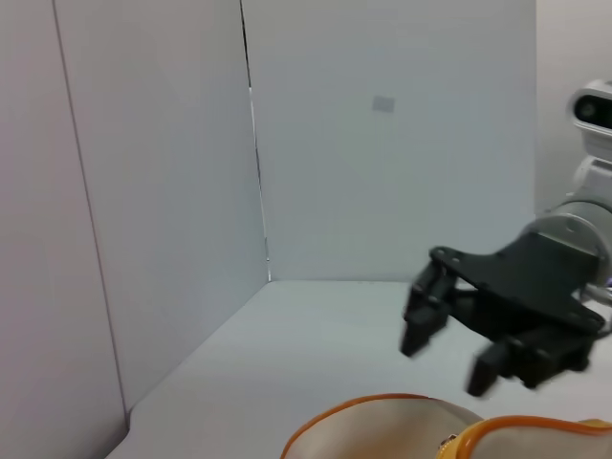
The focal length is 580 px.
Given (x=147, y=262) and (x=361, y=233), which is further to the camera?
(x=361, y=233)

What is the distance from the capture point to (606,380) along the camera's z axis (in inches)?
22.10

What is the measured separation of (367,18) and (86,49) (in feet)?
1.394

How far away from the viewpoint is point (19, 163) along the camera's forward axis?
451mm

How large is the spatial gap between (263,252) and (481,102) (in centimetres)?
39.4

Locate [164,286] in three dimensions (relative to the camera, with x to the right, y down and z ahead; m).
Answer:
(-0.150, 0.060, 0.649)

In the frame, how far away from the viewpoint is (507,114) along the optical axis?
794mm

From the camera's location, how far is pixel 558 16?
1347mm

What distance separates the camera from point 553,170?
1.461m

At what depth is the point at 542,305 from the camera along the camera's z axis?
311 mm

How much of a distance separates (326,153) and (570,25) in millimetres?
821

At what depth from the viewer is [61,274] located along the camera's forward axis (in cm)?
49.3

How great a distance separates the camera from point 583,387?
1.810 ft

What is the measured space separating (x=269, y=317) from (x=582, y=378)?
387mm

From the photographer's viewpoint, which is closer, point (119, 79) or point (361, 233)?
point (119, 79)

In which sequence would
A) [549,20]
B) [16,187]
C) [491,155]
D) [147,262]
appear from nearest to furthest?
[16,187], [147,262], [491,155], [549,20]

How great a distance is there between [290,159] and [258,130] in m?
0.066

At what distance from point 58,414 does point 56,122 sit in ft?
0.796

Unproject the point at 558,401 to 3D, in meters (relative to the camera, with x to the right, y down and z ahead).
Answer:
(0.235, 0.154, 0.535)

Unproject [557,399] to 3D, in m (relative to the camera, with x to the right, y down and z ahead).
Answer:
(0.235, 0.153, 0.538)

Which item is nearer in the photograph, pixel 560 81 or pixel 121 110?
pixel 121 110

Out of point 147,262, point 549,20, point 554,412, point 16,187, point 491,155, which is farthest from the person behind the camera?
point 549,20

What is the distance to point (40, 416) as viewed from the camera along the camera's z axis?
0.468m
